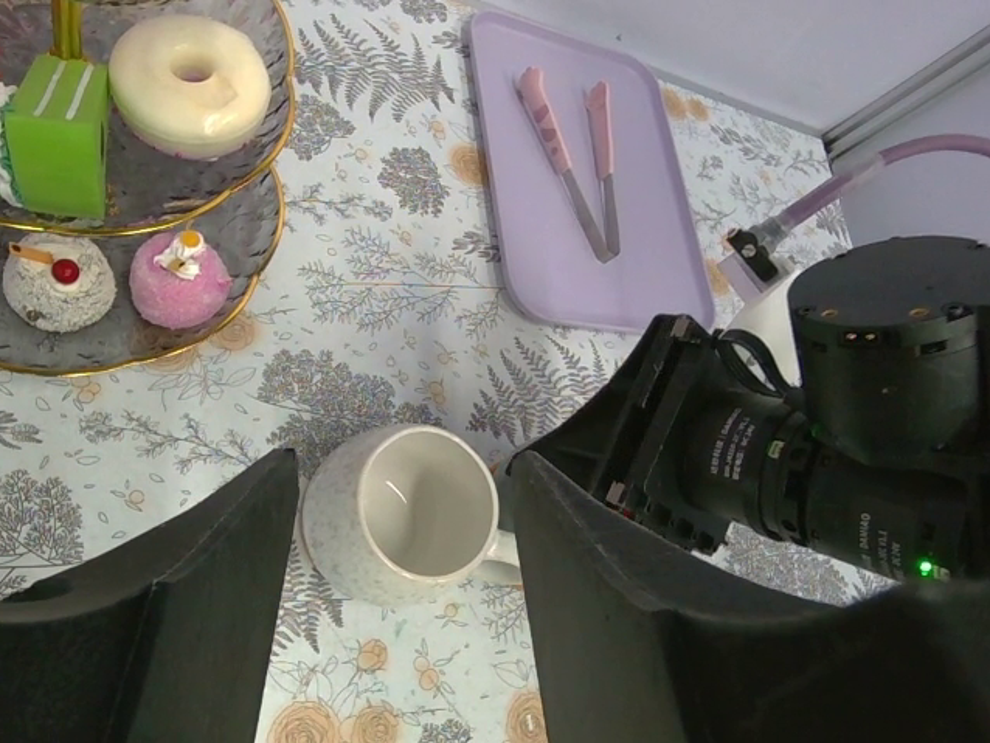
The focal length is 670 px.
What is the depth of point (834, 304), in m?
0.20
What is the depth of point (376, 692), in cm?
38.1
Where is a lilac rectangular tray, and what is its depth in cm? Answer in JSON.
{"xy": [570, 290], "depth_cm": 54.2}
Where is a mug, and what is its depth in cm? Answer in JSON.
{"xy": [401, 500], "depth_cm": 41.8}
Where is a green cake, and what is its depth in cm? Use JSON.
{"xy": [41, 132], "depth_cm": 23.9}
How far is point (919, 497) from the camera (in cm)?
21.3
